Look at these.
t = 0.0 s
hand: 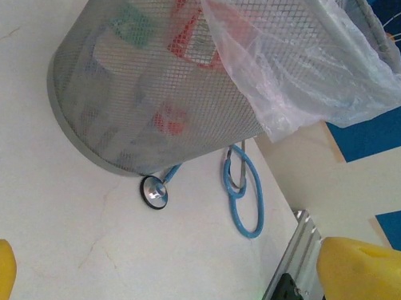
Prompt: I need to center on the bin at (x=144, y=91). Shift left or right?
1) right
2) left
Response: 2)

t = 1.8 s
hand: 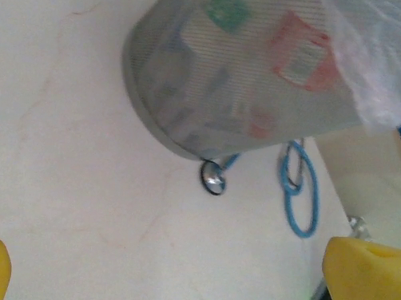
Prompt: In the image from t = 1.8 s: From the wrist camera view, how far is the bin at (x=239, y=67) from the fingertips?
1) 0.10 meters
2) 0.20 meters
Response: 2)

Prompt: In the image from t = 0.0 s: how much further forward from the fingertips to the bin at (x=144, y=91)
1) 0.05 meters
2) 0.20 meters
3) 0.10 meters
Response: 2)

